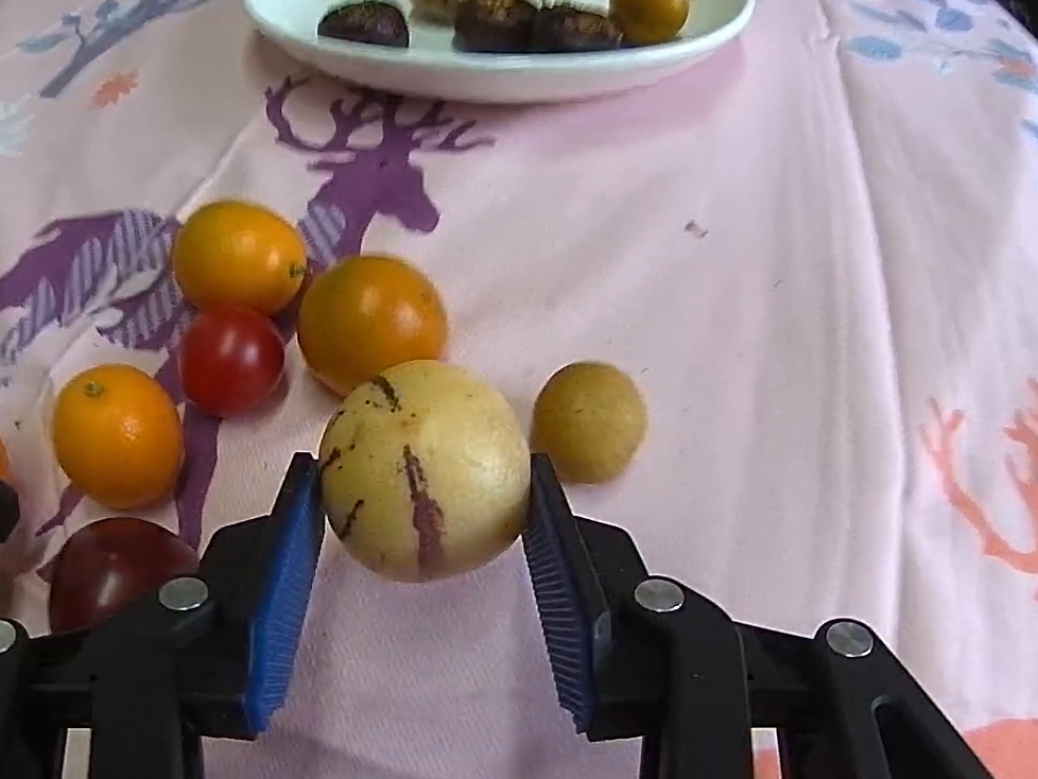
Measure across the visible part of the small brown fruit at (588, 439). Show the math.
Real size ~ 2.8 cm
Endpoints: (586, 484), (592, 362)
Apparent size = sqrt((592 - 586)**2 + (484 - 362)**2) = 122 px
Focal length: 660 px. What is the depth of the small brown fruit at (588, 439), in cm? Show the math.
Distance from the camera = focal length * real size / apparent size = 660 * 2.8 / 122 = 15.1 cm
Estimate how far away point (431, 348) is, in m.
0.163
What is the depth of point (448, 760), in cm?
11.3
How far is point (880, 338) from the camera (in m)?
0.167
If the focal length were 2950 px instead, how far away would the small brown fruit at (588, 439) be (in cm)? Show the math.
Distance from the camera = focal length * real size / apparent size = 2950 * 2.8 / 122 = 67.7 cm
